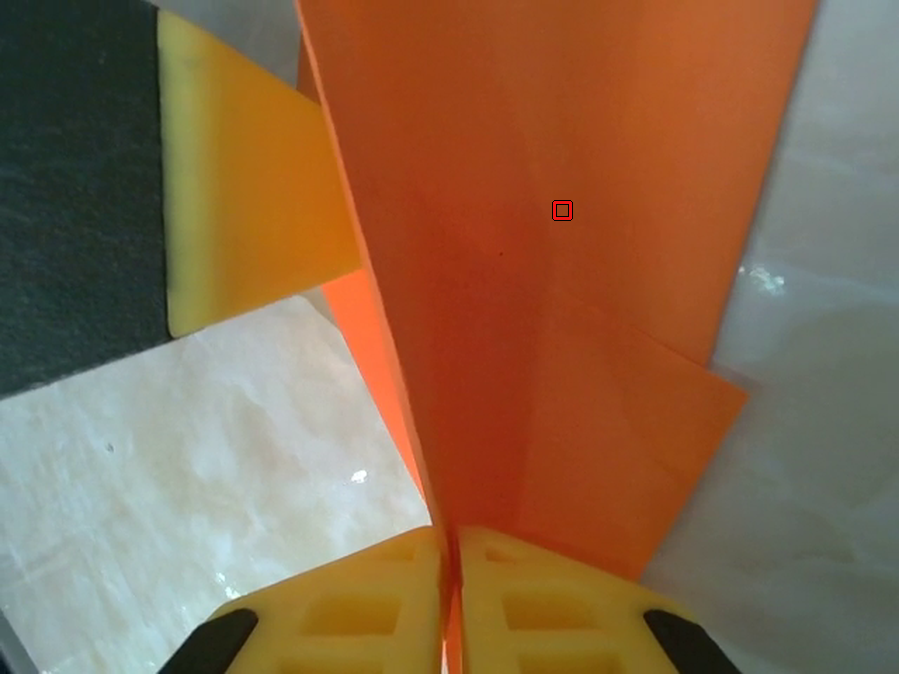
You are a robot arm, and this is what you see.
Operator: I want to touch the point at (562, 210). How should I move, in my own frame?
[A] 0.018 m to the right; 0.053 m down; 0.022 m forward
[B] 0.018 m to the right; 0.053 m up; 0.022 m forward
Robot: [B]
